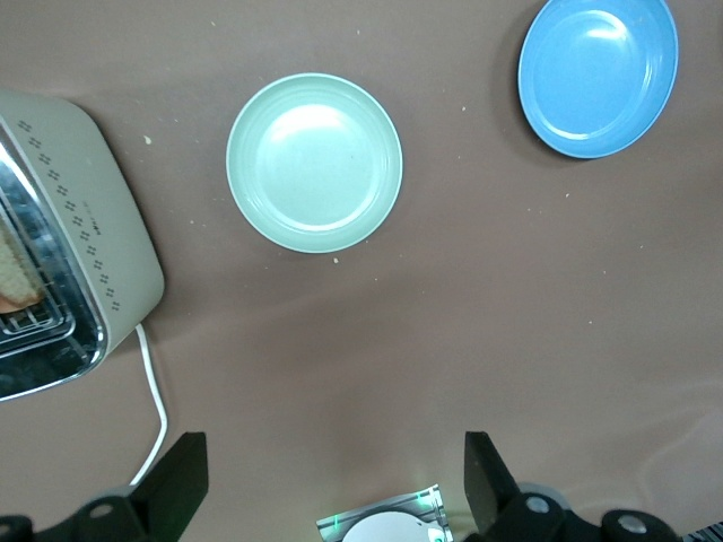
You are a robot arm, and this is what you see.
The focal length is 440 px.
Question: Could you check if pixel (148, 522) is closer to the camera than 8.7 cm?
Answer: no

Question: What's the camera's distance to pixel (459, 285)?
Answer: 58.8 cm

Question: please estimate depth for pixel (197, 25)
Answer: 46.5 cm

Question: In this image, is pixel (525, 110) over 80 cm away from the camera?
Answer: no

